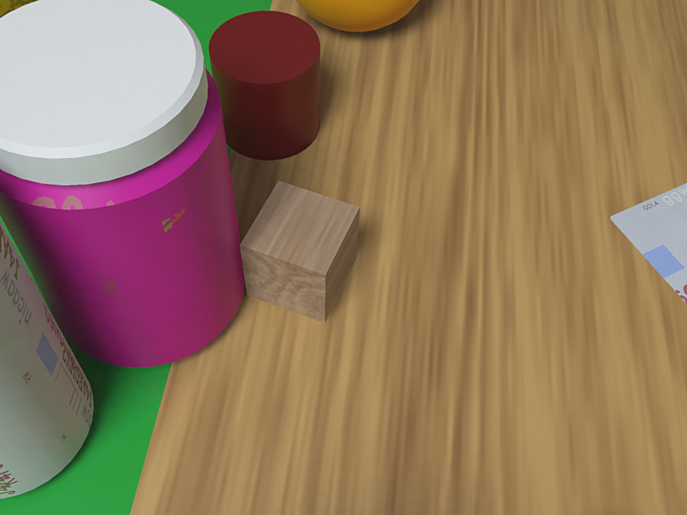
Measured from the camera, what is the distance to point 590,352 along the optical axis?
316 millimetres

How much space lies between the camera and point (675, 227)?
35.4 centimetres

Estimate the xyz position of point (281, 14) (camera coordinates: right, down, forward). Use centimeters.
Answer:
(-2.9, -11.3, 36.0)

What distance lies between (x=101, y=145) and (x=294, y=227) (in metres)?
0.11

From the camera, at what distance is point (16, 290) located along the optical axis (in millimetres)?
216

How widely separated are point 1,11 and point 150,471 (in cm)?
177.6

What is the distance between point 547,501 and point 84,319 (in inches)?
7.03

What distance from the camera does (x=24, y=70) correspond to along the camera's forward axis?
0.22 meters

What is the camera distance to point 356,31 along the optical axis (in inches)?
16.33

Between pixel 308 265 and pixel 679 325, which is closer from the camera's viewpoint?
pixel 308 265

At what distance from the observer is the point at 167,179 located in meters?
0.23

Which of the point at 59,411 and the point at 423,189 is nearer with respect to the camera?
the point at 59,411

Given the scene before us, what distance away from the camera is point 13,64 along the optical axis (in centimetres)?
22.6

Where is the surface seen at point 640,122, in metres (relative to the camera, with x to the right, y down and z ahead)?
(0.151, -0.069, 0.393)

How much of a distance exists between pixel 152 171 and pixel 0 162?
1.63 inches

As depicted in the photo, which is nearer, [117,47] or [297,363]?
[117,47]

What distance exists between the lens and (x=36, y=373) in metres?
0.24
